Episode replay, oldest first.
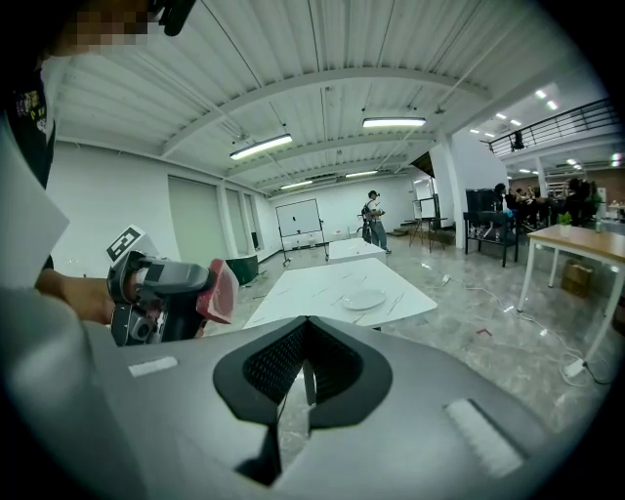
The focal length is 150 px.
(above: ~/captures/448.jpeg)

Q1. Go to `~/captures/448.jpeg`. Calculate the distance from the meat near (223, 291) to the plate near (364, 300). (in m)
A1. 0.54

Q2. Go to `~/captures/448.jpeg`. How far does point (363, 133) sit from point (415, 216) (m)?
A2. 2.46

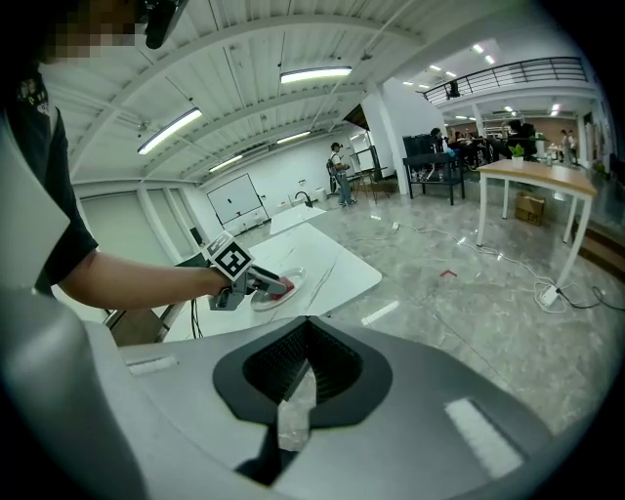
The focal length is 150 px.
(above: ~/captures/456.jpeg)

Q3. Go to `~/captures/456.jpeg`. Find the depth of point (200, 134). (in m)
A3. 2.23

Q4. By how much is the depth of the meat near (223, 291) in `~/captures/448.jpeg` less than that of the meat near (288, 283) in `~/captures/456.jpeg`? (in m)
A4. 0.23

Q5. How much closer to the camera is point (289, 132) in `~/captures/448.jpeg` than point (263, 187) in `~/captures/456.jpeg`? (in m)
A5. 2.40

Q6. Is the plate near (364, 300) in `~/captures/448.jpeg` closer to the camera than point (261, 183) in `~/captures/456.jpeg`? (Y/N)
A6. Y

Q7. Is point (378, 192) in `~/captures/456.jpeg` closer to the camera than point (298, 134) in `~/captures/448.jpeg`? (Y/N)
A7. N

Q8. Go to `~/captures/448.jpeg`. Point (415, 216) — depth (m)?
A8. 3.37

